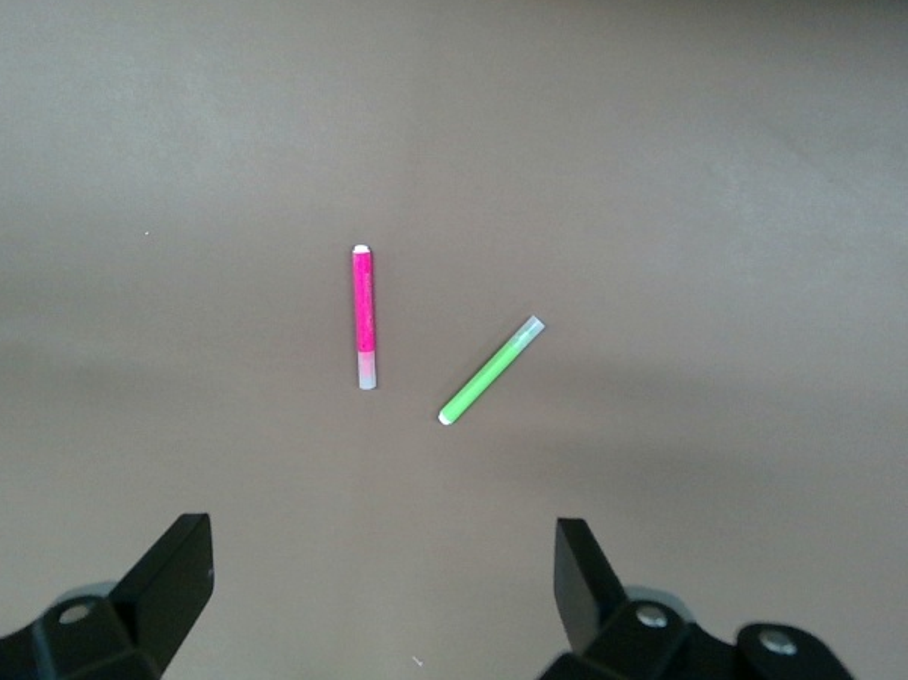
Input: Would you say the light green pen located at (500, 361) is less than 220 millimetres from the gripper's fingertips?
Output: Nope
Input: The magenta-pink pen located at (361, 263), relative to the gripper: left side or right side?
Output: To bring the tool in line with the magenta-pink pen located at (361, 263), nudge it left.
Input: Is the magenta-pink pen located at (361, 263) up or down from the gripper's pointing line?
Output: To aim directly at the magenta-pink pen located at (361, 263), the end effector must shift, in its own frame, up.
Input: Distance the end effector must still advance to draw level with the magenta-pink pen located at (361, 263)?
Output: Along the gripper's pointing direction, the magenta-pink pen located at (361, 263) lies ahead of the fingertips by 0.371 metres.
